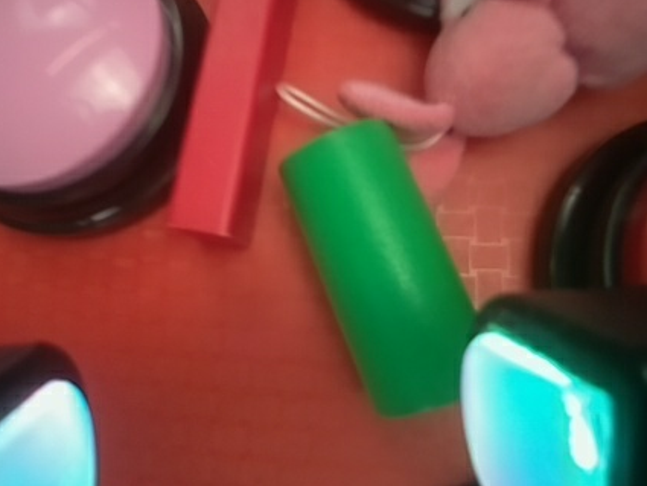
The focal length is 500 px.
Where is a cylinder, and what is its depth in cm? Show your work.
Location: (378, 262)
Opposite edges: (331, 131), (442, 405)
Apparent size = √((442 - 331)² + (405 - 131)²) = 296 px
Physical size ≈ 5.9 cm
Distance from the camera = focal length · physical size / apparent size = 500 · 5.9 / 296 = 10.0 cm
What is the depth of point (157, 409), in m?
0.129
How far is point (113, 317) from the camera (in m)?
0.134
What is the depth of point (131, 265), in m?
0.137
